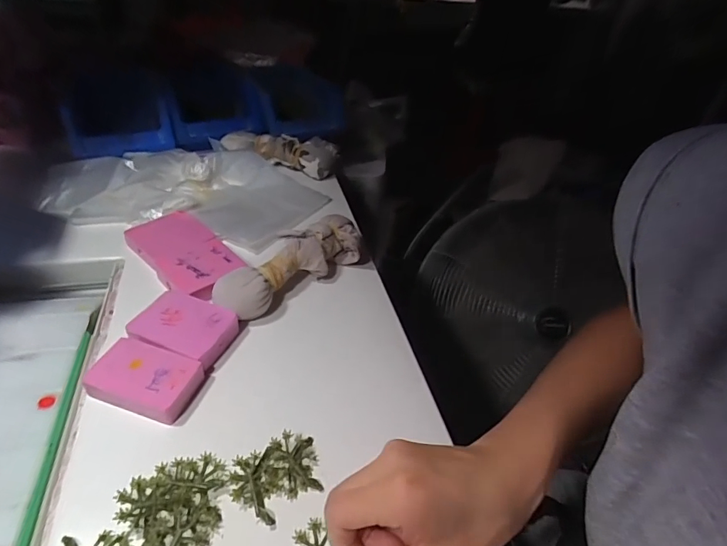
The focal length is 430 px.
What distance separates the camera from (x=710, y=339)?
202 mm

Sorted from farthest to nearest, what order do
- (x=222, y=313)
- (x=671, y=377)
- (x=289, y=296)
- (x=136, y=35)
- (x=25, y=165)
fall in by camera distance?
1. (x=136, y=35)
2. (x=25, y=165)
3. (x=289, y=296)
4. (x=222, y=313)
5. (x=671, y=377)

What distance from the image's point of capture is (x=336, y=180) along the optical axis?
1.977 feet

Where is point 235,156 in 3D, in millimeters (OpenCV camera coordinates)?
(-170, -155, 561)

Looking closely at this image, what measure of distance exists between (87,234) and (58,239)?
2.7 centimetres

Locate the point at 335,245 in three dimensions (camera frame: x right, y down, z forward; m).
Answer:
(-0.029, -0.028, 0.438)

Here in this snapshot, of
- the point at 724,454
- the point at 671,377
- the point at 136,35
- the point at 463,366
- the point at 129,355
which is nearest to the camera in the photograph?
the point at 724,454

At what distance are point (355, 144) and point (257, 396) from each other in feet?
1.534

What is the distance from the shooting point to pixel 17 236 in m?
0.438

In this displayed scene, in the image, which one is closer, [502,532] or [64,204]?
[502,532]

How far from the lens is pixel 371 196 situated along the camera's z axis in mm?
781

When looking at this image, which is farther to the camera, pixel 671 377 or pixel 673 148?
pixel 673 148

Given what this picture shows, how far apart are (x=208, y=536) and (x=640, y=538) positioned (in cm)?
22.7

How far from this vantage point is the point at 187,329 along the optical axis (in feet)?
1.113

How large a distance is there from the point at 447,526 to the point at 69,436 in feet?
0.815

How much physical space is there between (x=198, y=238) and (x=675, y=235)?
1.275 ft

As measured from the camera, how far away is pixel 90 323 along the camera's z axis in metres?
0.349

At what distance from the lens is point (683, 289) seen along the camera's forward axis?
222mm

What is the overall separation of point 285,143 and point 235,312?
303 millimetres

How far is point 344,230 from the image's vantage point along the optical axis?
0.436m

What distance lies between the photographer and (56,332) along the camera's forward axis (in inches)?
13.17

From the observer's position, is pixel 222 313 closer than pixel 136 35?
Yes

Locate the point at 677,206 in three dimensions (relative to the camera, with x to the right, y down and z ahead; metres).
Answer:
(0.169, -0.036, 0.239)
